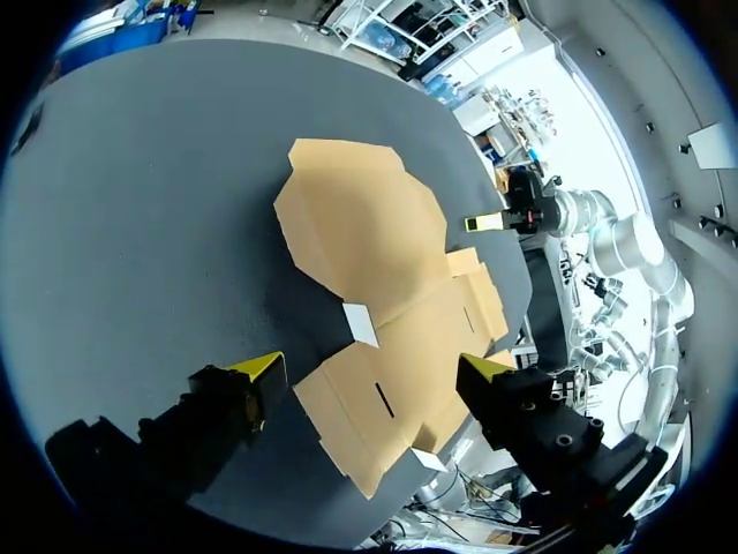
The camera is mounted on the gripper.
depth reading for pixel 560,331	102 cm
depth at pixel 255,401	7 cm
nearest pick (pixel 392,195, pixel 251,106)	pixel 251,106
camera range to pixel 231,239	17 cm
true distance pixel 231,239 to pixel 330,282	9 cm
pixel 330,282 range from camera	21 cm
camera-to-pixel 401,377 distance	23 cm
